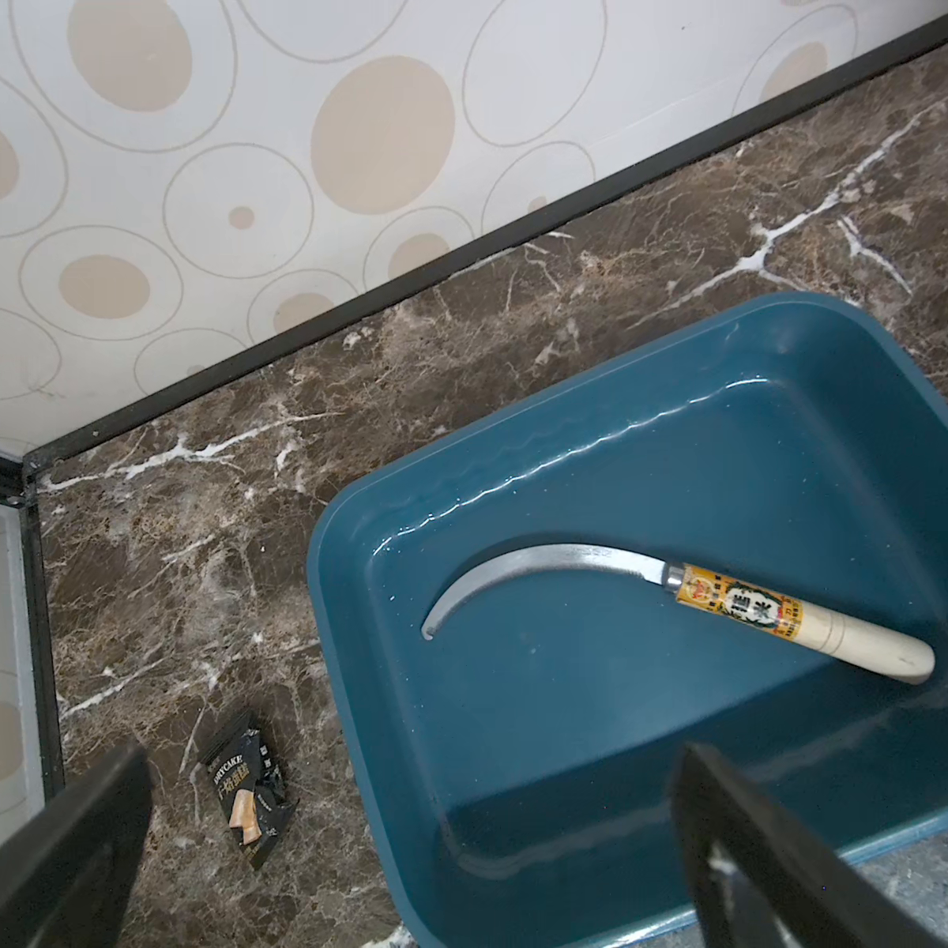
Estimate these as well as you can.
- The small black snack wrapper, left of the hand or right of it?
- left
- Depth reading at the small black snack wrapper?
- 0.348 m
